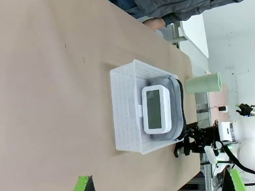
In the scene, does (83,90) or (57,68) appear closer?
(57,68)

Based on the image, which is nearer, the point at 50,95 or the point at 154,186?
the point at 50,95

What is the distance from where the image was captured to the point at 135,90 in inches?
20.29

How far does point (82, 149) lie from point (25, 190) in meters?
0.151

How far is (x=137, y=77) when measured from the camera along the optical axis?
2.193ft

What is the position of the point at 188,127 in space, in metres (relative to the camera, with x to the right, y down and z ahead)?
(0.225, 0.118, 0.855)

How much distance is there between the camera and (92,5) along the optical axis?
540 millimetres

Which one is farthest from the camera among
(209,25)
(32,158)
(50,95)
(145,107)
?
(209,25)

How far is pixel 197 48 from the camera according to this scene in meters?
1.515

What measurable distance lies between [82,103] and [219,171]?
6.104 feet

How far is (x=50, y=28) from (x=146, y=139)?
16.07 inches

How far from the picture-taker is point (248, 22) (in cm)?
286.8

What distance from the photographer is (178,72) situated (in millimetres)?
992

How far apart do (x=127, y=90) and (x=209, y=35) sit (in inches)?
128.39

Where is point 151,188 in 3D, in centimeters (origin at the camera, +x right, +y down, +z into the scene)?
(7.1, 27.8, 67.0)

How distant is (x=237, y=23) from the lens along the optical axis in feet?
9.720

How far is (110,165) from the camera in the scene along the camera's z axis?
52.2 centimetres

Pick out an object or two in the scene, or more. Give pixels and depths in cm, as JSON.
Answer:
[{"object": "pale-green cup", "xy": [204, 82], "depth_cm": 100.3}, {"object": "basket", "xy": [128, 111], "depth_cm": 52.5}]
